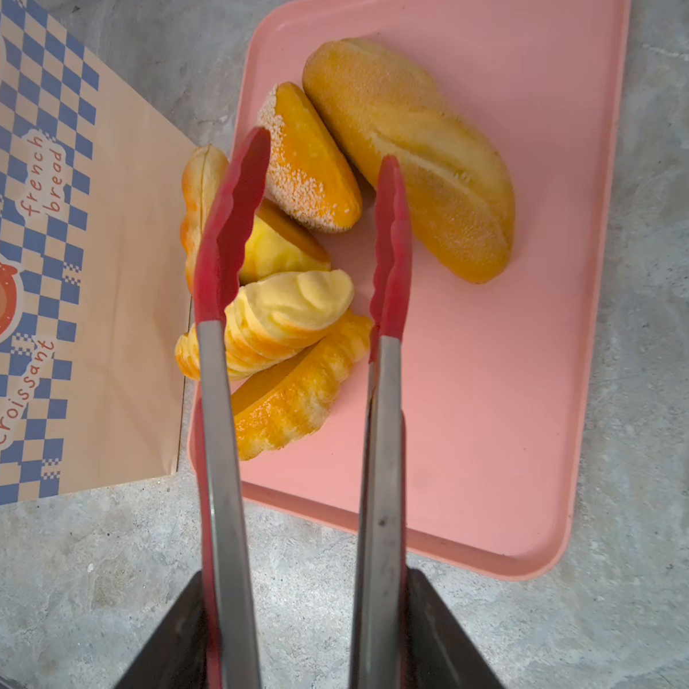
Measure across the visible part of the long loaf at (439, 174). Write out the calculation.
True size ≈ 17.9 cm
Opposite edges: (324, 42), (510, 255)
Size in the image = √((510 - 324)² + (255 - 42)²) = 283 px
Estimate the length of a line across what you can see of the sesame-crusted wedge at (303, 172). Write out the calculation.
True size ≈ 9.5 cm
Opposite edges: (262, 106), (340, 231)
Size in the image = √((340 - 262)² + (231 - 106)²) = 147 px
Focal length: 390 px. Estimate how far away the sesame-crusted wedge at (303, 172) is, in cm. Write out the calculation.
Depth = focal length · true size / size in the image = 390 · 9.5 / 147 = 25.2 cm
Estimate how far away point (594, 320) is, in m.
0.215
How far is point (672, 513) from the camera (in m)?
0.206
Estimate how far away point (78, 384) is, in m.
0.253
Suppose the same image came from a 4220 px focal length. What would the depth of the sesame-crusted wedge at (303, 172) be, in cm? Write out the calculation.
Depth = focal length · true size / size in the image = 4220 · 9.5 / 147 = 272.7 cm
